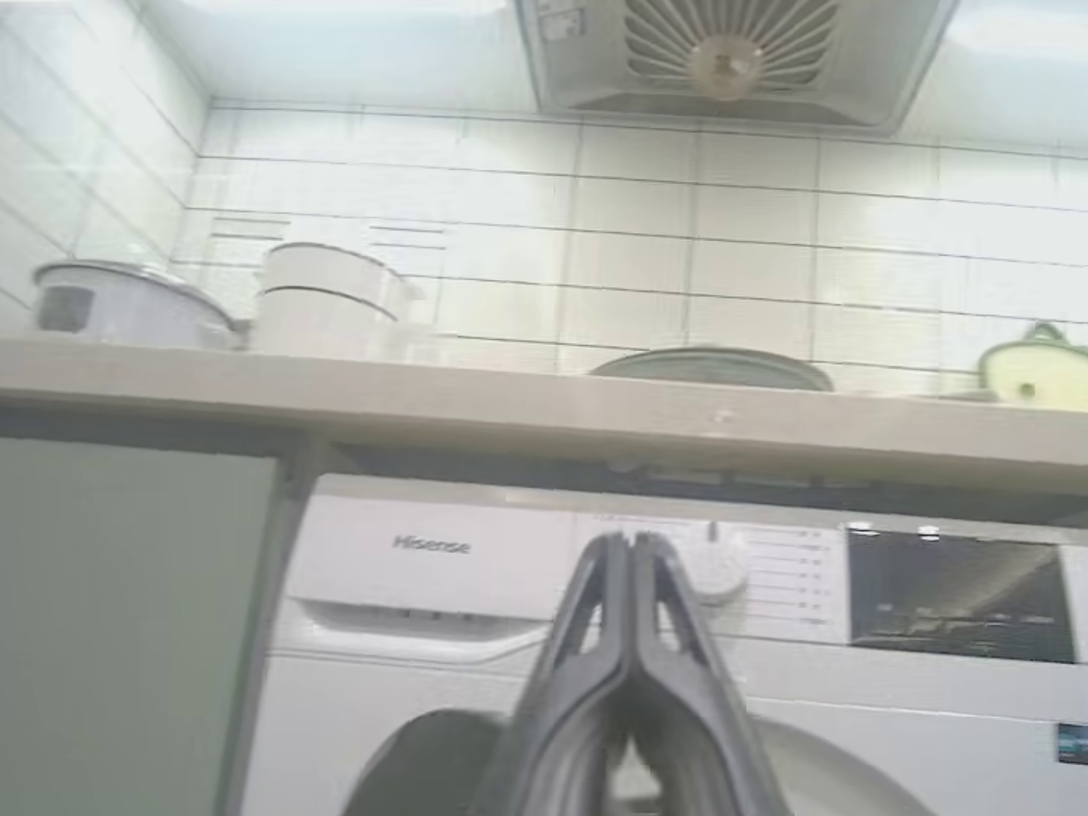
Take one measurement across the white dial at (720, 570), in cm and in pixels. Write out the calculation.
Physical size ≈ 5.2 cm
Edges: (702, 527), (732, 598)
Size in the image = √((732 - 702)² + (598 - 527)²) = 77 px
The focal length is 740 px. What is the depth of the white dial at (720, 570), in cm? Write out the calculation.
Depth = focal length × physical size / size in the image = 740 × 5.2 / 77 = 50.0 cm
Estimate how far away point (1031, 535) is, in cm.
53.3
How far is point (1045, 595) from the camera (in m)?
0.517
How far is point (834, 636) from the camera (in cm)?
50.8
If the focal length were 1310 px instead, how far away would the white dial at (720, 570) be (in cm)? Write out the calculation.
Depth = focal length × physical size / size in the image = 1310 × 5.2 / 77 = 88.5 cm
